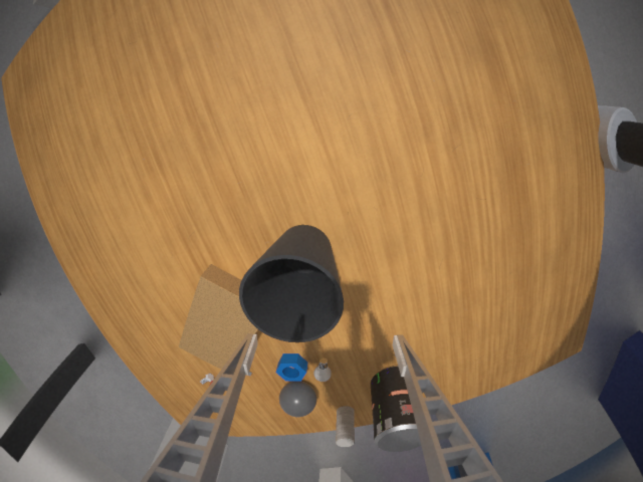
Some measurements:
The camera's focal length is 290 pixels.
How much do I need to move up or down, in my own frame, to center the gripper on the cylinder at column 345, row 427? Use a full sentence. The TCP, moving up or down in the tool frame to center on the cylinder at column 345, row 427, needs to go 321 millimetres down.
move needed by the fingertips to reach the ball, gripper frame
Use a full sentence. Measured from the fingertips in the gripper frame, the ball lies 38 millimetres to the left, 247 millimetres down and 173 millimetres forward.
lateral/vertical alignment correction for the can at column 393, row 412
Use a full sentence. Lining the jaws up with the can at column 393, row 412 requires a translation of 85 millimetres to the right and 222 millimetres down.
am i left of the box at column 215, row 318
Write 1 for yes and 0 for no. 0
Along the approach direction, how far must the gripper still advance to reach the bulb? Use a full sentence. Along where the gripper points, the separation between its tips and the bulb is 195 millimetres.
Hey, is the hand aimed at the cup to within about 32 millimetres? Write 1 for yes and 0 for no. 0
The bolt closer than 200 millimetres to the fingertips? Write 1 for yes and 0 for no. 0
